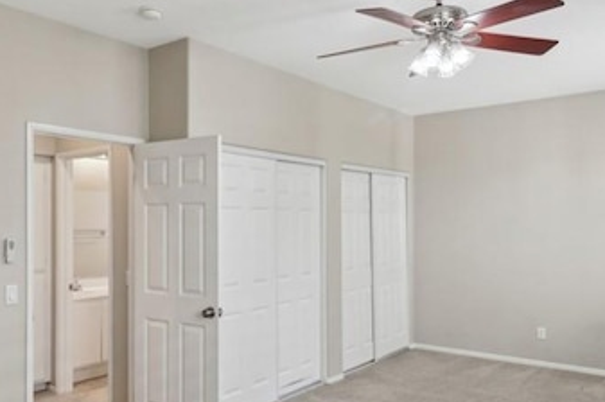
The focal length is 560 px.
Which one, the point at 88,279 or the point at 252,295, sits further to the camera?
the point at 88,279

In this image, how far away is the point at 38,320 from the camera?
487 centimetres

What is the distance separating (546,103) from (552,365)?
105 inches

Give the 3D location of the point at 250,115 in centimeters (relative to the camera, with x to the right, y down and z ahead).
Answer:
(-41, -66, 442)

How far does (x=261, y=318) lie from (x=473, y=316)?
2884 millimetres

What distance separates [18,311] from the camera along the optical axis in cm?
325

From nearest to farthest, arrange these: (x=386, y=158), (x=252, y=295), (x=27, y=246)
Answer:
(x=27, y=246), (x=252, y=295), (x=386, y=158)

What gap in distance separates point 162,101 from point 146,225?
903mm

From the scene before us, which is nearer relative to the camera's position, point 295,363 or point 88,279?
point 295,363

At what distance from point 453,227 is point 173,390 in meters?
3.90

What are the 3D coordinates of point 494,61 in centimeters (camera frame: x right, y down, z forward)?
(152, -110, 459)

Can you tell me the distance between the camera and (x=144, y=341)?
3893mm

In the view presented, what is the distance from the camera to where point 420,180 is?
669cm

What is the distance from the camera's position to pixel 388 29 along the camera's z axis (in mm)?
3778

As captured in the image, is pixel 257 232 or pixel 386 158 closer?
pixel 257 232

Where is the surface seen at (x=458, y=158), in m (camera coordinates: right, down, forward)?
(1.75, -0.46, 6.43)

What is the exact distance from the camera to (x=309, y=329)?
16.3 ft

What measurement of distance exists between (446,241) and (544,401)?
223 cm

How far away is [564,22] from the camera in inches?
147

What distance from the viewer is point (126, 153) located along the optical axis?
4219mm

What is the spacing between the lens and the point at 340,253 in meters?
5.41

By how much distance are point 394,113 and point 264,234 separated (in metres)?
2.61

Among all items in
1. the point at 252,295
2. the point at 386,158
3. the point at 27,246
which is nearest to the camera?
the point at 27,246
